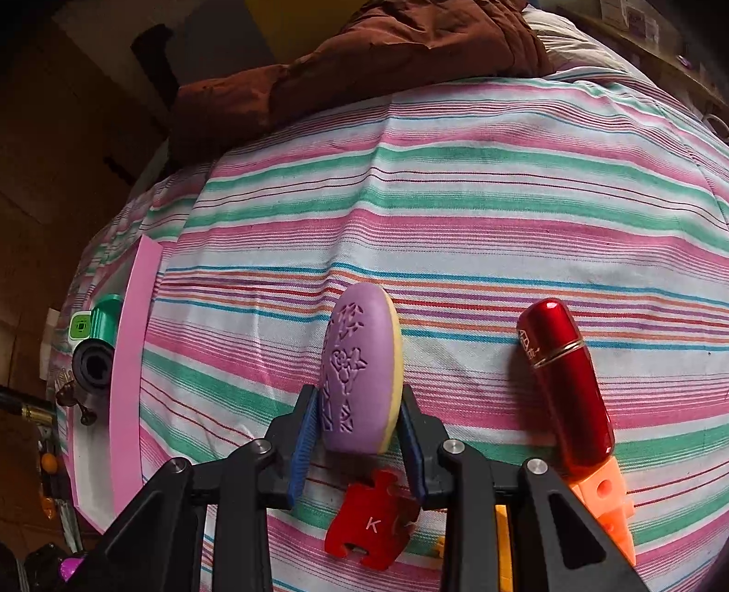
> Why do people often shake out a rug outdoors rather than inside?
Shaking it outdoors keeps the loosened dust and crumbs from settling back in the house.
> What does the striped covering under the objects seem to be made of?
Woven fabric, perhaps cotton
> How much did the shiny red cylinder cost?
Can't tell from the photo
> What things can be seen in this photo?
A striped cloth, a purple oval object in a gripper, a red puzzle-like piece, a shiny red cylinder, orange pieces, a pink-edged box with small items in it, and some brown fabric.
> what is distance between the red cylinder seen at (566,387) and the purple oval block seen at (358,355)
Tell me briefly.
Looks like 8.1 cm.
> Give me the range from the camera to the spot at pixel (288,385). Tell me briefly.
Looks like 13.8 cm.
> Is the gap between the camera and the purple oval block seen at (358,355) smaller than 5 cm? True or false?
False.
